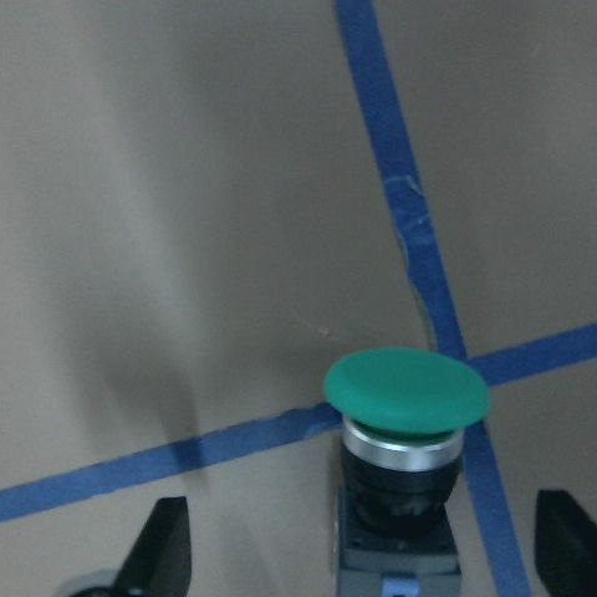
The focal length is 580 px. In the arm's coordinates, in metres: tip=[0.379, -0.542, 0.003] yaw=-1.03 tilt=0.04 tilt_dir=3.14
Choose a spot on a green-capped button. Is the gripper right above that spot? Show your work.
Green-capped button: at (399, 391)
Going straight down, the gripper lands at: (357, 507)
Error right in the image: about 0.009 m
Error up in the image: about 0.040 m
Image right, in the arm's axes = (cos(yaw), sin(yaw)) = (cos(-1.03), sin(-1.03)) = (0.515, -0.857)
Image up, in the arm's axes = (-sin(yaw), cos(yaw)) = (0.857, 0.515)
Move = error right * image right + error up * image up = 0.009 * (0.515, -0.857) + 0.040 * (0.857, 0.515) = (0.039, 0.013) m
Goal = tip + move = (0.379, -0.542) + (0.039, 0.013) = (0.418, -0.529) m
Length of the move = sqrt(0.039^2 + 0.013^2) = 0.041 m
Lined up (within 0.02 m)? 0.041 >= 0.02, so no
